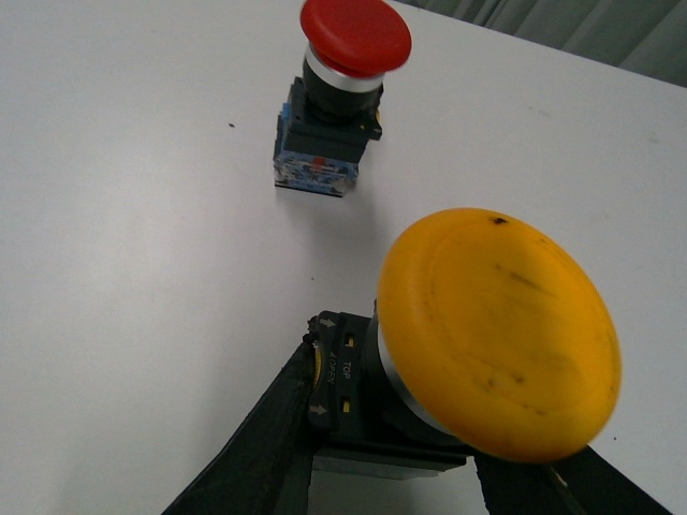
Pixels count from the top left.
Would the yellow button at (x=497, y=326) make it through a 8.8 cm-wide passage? yes
